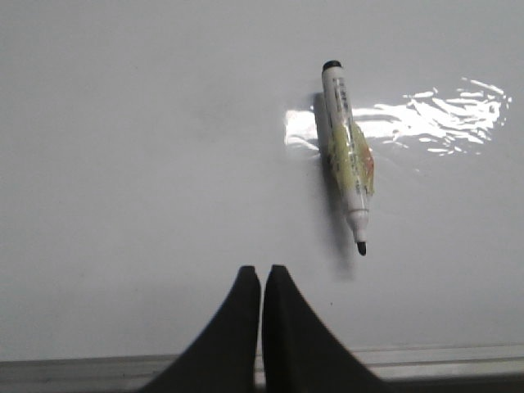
**Question:** How far should the end effector advance along its axis to be level with the marker at x=347, y=151? (in inches) Round it.
**Answer:** 6

**Question:** The marker at x=347, y=151, left or right of the fingertips, and how much? (in inches) Round it. Use signs: + is right.
**Answer:** 2

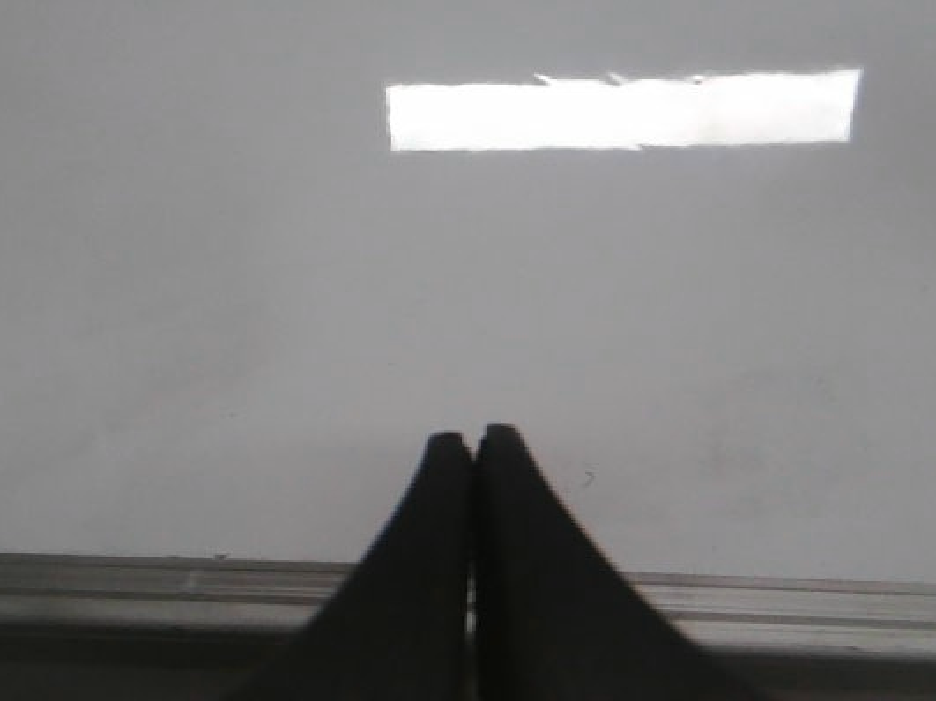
**Question:** How far should the end effector advance along its axis to be level with the bare whiteboard at x=175, y=261? (in inches) Round it.
**Answer:** 6

**Question:** The bare whiteboard at x=175, y=261, left or right of the fingertips, and how much? (in inches) Round it. Positive means right.
**Answer:** -4

